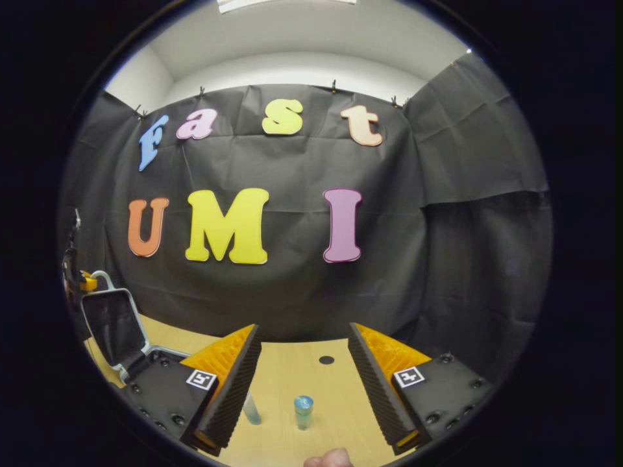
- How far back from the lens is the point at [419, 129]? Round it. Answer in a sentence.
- In this image, the depth of the point at [419, 129] is roughly 88 centimetres.
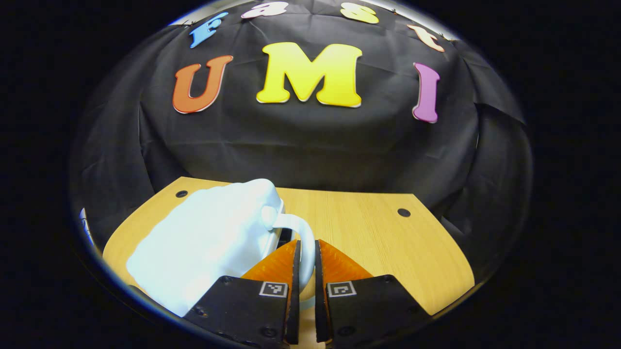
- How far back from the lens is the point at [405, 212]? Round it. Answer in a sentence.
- In this image, the depth of the point at [405, 212] is roughly 45 centimetres.
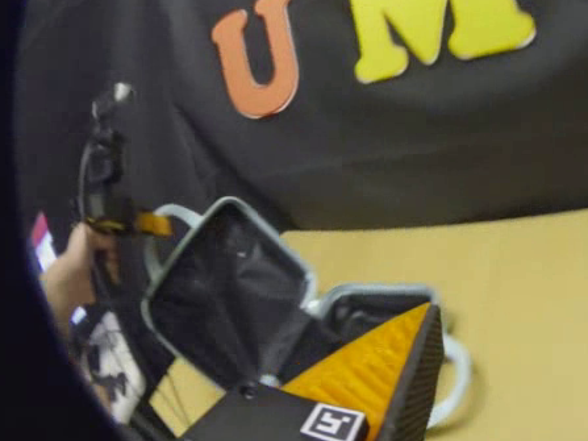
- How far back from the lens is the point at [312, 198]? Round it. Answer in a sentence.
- In this image, the depth of the point at [312, 198] is roughly 105 centimetres.
